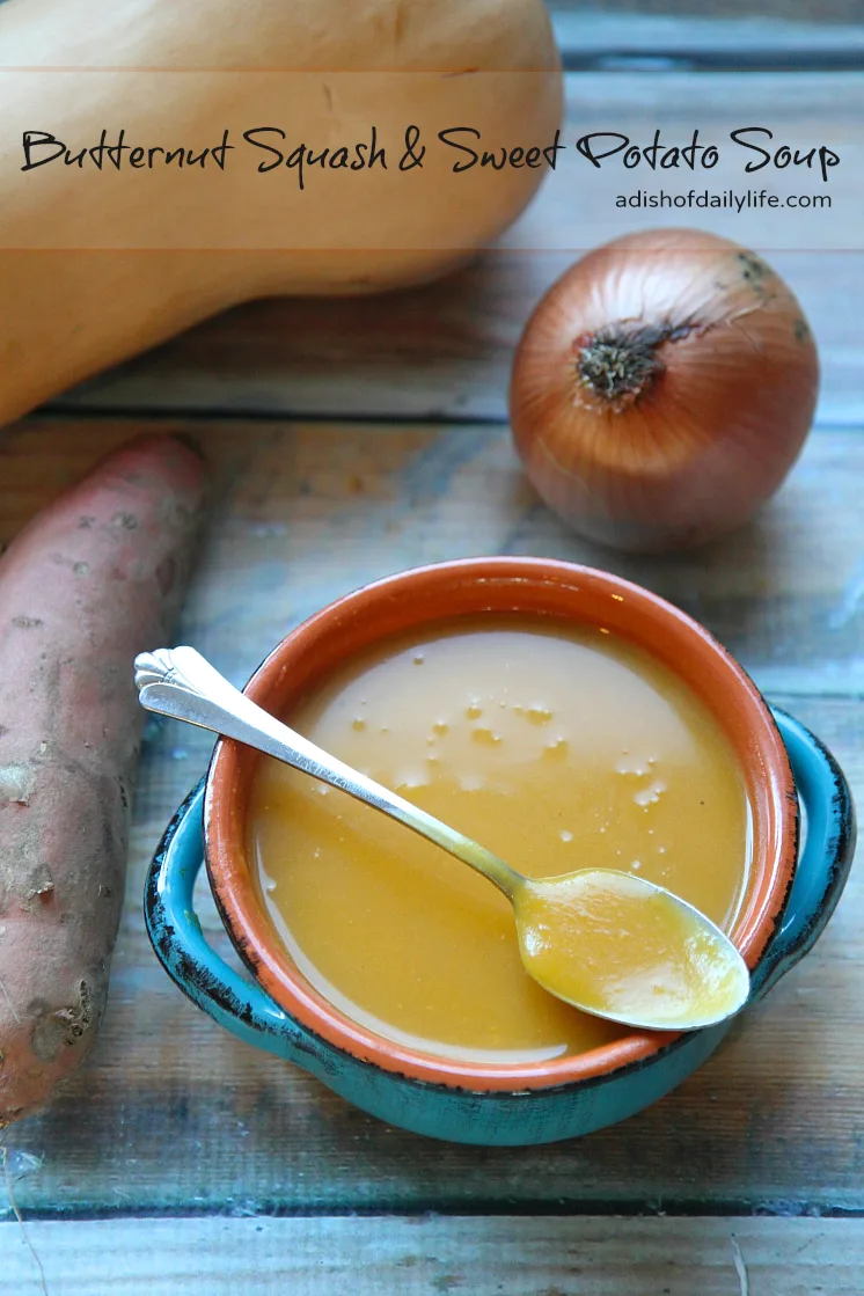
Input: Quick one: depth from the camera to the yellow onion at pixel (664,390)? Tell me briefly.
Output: Close to 45cm.
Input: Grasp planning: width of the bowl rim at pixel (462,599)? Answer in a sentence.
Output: It's about 13cm across.
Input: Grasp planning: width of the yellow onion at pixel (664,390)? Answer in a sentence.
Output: It's about 8cm across.
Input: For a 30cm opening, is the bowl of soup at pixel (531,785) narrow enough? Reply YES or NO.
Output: YES
